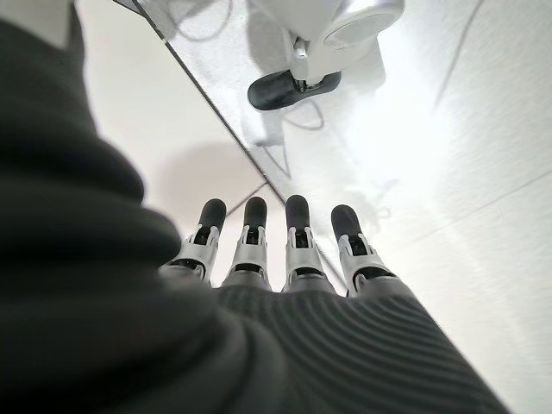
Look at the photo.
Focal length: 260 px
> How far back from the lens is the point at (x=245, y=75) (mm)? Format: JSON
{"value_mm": 553}
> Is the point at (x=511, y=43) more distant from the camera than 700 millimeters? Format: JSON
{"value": false}
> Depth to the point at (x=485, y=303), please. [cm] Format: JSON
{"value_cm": 51.6}
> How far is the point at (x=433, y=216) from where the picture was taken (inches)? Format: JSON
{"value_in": 20.5}
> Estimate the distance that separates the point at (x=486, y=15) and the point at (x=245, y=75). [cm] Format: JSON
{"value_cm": 43.0}
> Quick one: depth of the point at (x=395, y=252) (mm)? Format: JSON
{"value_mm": 555}
